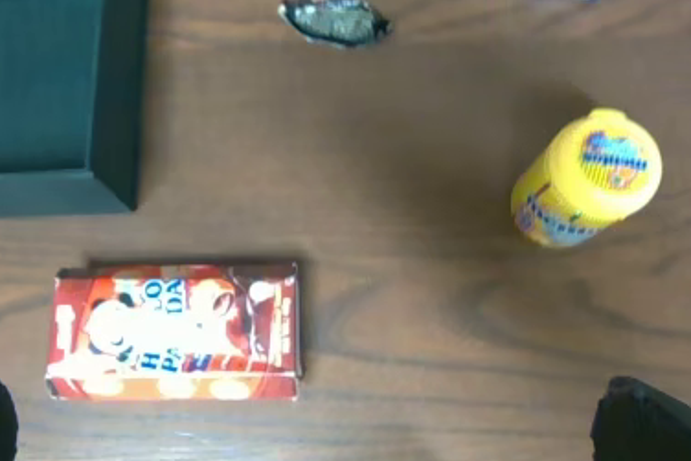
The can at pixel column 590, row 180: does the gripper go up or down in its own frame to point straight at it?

Down

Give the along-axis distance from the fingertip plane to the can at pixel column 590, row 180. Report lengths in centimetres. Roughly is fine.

Approx. 21 cm

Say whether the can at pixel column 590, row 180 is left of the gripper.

Nope

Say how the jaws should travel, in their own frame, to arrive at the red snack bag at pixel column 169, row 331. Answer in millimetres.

Left 75 mm / down 132 mm / forward 204 mm

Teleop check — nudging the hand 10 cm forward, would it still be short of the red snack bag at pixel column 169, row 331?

Yep

